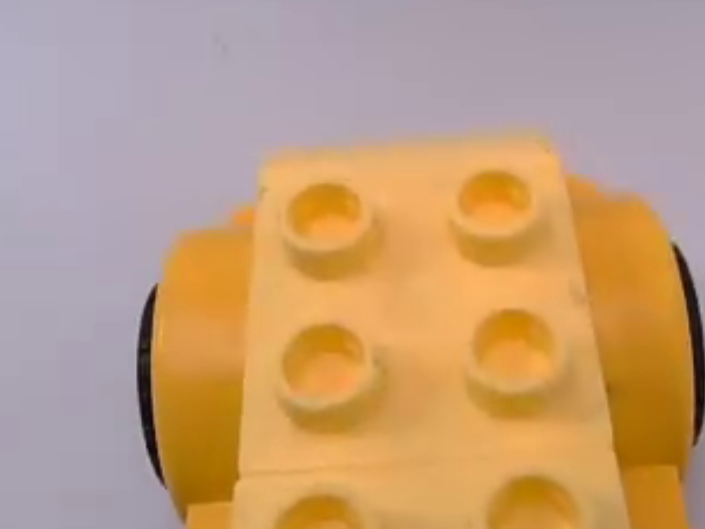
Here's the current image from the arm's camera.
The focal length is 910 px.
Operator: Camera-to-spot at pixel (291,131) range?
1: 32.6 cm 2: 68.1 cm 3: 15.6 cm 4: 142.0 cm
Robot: 3
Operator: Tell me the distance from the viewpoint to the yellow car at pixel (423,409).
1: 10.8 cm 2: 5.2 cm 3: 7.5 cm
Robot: 3
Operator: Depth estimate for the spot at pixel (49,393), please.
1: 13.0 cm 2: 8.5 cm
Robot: 1
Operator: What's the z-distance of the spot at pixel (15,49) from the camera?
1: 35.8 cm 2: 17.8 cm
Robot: 2
